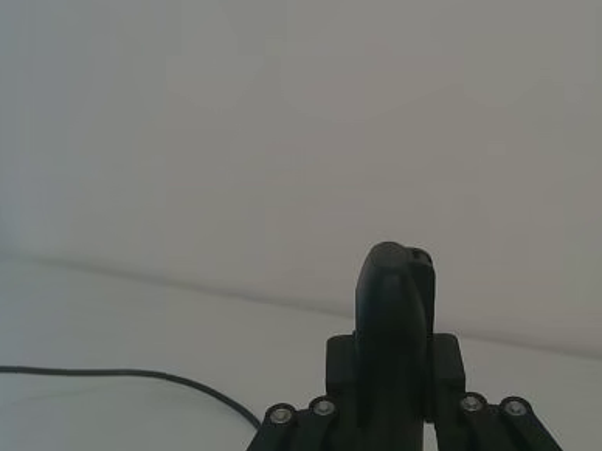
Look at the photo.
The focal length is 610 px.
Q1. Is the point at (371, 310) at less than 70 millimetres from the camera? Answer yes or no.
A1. no

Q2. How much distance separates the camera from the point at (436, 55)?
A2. The point at (436, 55) lies at roughly 413 millimetres from the camera.

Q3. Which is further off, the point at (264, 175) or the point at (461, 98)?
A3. Given the point at (264, 175) and the point at (461, 98), the farther one from the lens is the point at (264, 175).

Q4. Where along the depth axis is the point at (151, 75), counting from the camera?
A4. The camera is separated from the point at (151, 75) by 540 millimetres.

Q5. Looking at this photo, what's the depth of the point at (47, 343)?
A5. The scene depth at the point at (47, 343) is 536 millimetres.

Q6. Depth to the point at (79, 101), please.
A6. The range from the camera to the point at (79, 101) is 591 millimetres.

